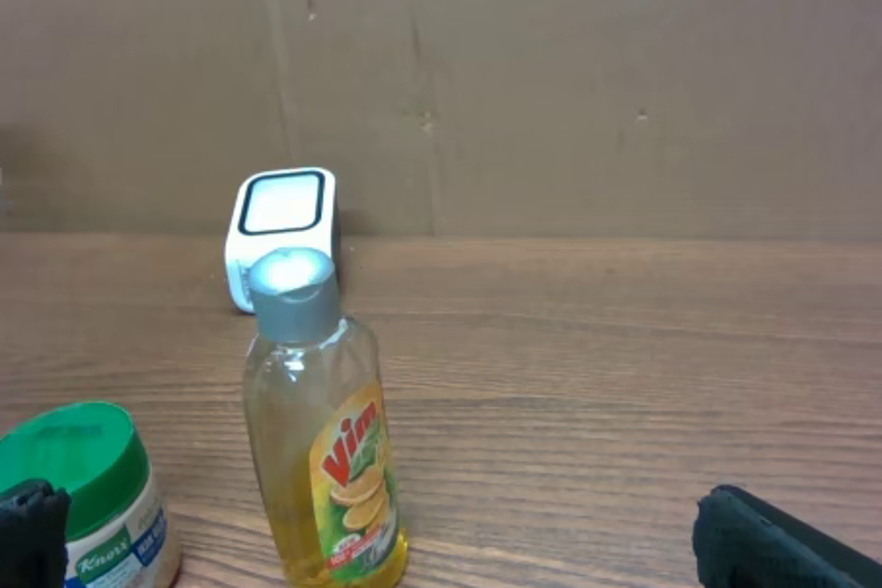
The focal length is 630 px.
The distance separating the green-lidded jar at (78, 450) from the fingertips is 209 mm.
Laterally, the bottle at (320, 448) lies away from the gripper tips by 28 mm to the left.
The approach depth from the fingertips to the bottle at (320, 448) is about 111 mm.
